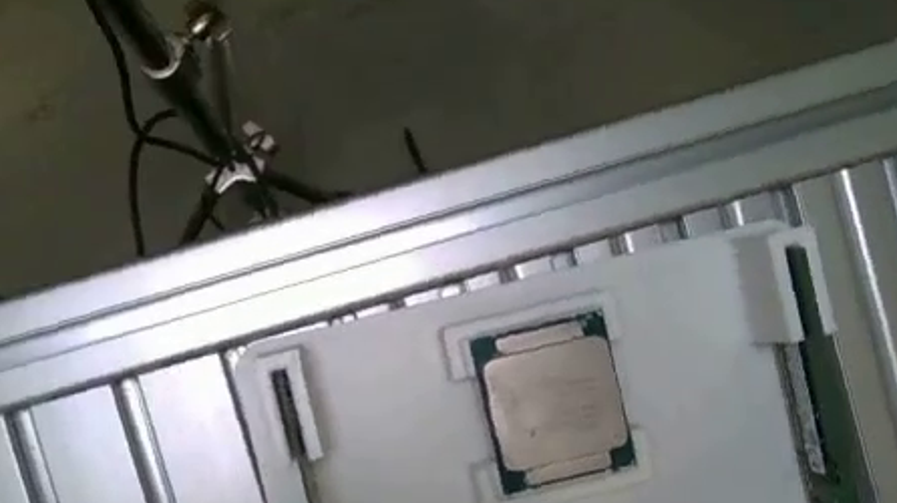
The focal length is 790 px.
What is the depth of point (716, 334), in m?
0.268
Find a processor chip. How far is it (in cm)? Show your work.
Position in the image: (552, 387)
Opposite edges: (535, 326), (570, 479)
Size in pixels = sqrt((570 - 535)^2 + (479 - 326)^2) = 157 px
Actual size: about 5.1 cm
Depth = focal length * actual size / size in pixels = 790 * 5.1 / 157 = 25.7 cm
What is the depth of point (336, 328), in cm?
27.0
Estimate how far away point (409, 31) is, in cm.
110.1
